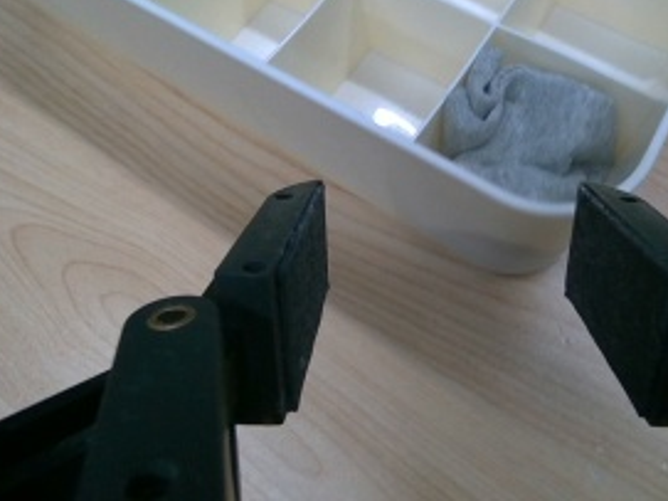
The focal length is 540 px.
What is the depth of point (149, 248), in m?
0.21
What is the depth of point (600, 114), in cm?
17.1
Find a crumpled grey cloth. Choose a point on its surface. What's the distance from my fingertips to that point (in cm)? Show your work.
Where the fingertips would meet: pixel (448, 235), depth ≈ 11.2 cm
Crumpled grey cloth: pixel (531, 132), depth ≈ 17.8 cm
Forward = object depth − fingertip depth = 17.8 − 11.2 = 6.6 cm
Right of the fingertips ≈ 3.3 cm
Down from the fingertips ≈ -3.1 cm
Distance = √(forward² + right² + down²) = √(6.6² + 3.3² + (-3.1)²) = 8.0 cm
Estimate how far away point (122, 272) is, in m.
0.20
